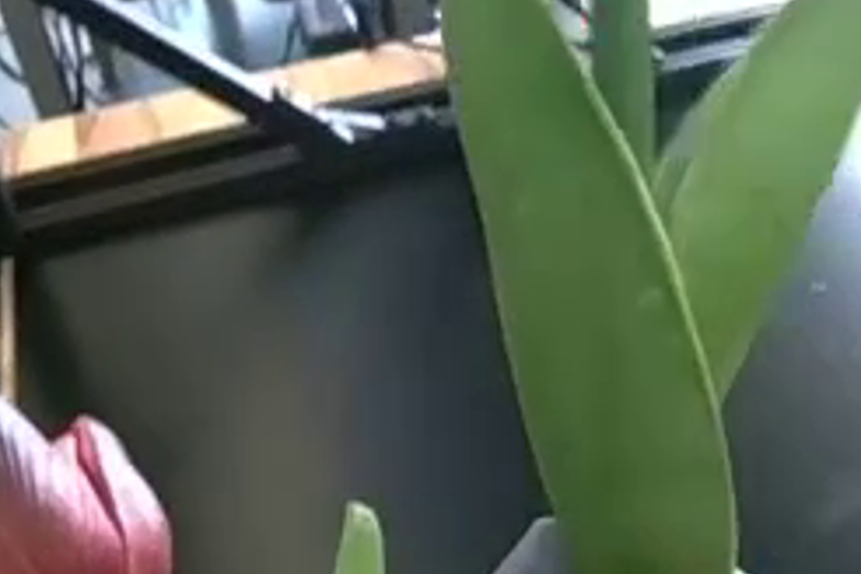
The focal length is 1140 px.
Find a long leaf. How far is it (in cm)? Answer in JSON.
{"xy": [600, 330], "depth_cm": 8.6}
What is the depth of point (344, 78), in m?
0.86
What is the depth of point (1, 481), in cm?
16.1
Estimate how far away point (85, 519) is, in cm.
16.8
